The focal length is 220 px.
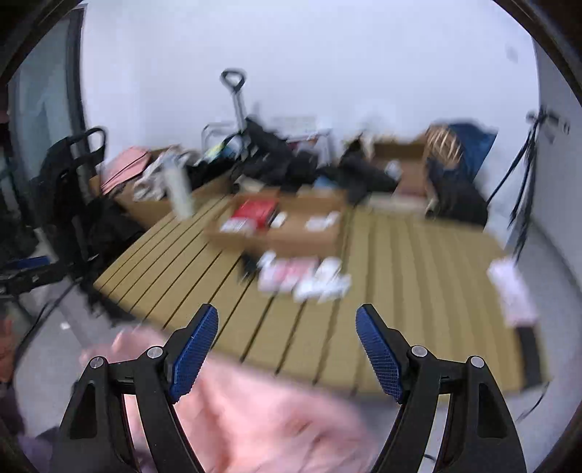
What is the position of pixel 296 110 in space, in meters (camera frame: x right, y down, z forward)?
(0.049, -0.717, 1.021)

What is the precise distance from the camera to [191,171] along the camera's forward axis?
3.002 ft

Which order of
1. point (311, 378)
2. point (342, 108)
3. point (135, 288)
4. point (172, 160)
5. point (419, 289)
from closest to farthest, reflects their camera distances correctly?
point (311, 378) < point (419, 289) < point (135, 288) < point (172, 160) < point (342, 108)

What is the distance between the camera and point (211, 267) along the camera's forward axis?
1.635 feet

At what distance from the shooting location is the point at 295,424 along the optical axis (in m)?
0.225

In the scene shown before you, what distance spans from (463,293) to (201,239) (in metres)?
0.670

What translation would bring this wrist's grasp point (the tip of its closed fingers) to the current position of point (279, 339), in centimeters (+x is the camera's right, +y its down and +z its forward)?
(-1.3, 11.3, 21.3)

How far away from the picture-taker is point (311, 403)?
248mm

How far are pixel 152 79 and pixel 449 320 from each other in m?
2.007

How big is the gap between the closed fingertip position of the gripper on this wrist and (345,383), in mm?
228

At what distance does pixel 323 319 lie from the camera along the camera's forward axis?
36.6cm

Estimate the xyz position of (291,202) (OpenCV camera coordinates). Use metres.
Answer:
(0.012, -0.128, 0.632)

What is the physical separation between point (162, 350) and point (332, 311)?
342 mm

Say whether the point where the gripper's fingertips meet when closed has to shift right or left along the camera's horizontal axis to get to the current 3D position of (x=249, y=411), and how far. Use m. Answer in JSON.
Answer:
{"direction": "left", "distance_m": 0.048}

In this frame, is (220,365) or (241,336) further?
(241,336)

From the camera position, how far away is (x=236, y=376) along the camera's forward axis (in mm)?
280

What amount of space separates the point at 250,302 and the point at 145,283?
11.12 inches

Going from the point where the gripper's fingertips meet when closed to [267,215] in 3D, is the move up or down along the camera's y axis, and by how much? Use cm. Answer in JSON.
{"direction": "up", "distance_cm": 11.9}

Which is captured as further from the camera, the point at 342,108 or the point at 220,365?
the point at 342,108

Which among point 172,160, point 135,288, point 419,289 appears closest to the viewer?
point 419,289

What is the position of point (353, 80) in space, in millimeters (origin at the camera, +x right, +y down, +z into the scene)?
(324, -808, 830)

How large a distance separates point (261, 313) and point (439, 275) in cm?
39.1

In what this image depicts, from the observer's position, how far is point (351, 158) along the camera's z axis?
63.7cm

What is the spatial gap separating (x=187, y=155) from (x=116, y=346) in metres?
0.912

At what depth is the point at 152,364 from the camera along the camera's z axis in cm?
6.2

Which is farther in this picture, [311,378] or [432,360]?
[311,378]

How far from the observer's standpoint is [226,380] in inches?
10.59
